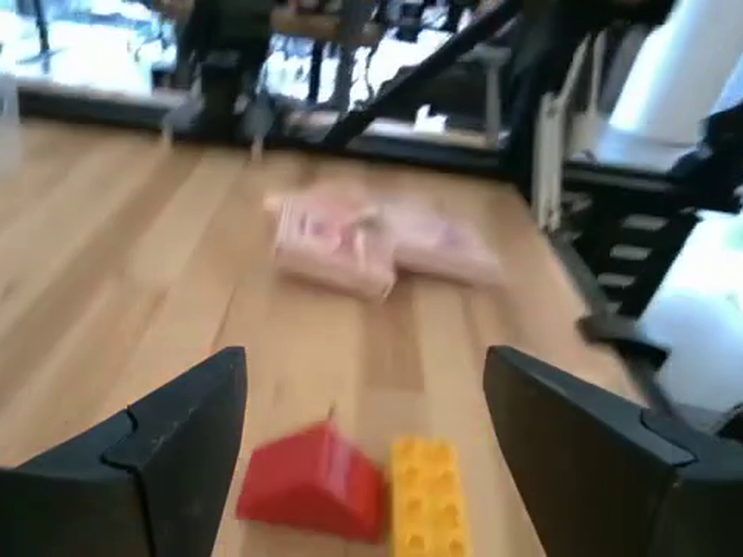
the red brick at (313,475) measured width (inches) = 2.4
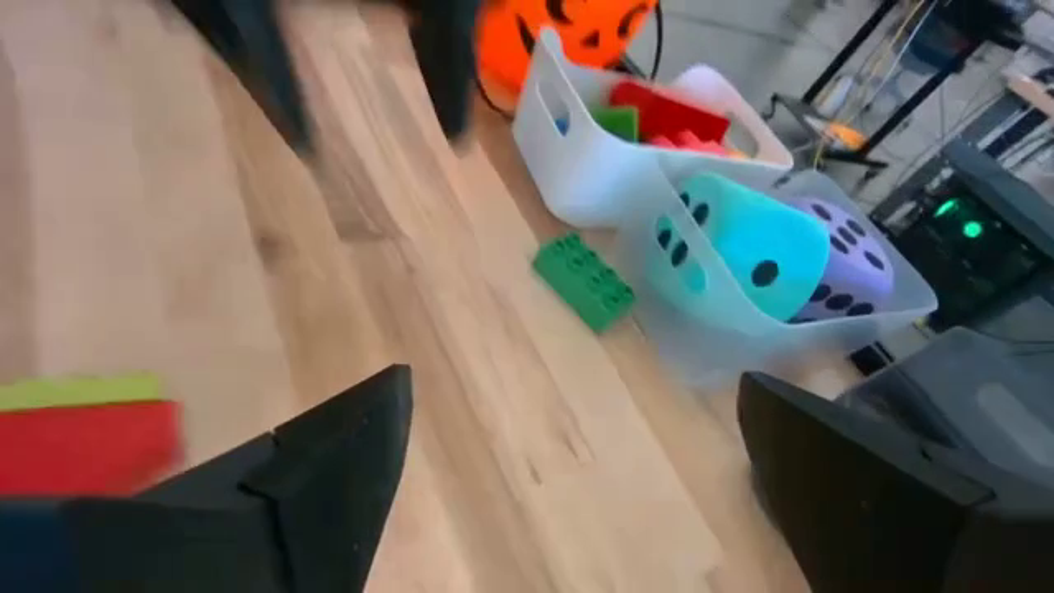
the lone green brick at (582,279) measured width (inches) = 1.5
